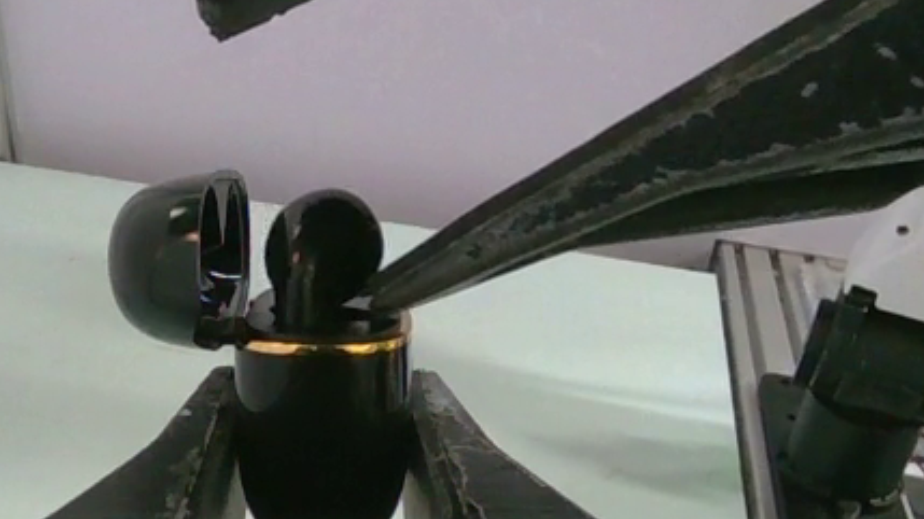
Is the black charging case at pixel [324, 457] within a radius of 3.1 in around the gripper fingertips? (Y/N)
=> Y
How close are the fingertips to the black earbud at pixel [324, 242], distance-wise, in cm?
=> 4.1
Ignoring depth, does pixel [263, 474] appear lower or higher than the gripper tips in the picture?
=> lower
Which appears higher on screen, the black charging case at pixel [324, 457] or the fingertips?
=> the fingertips
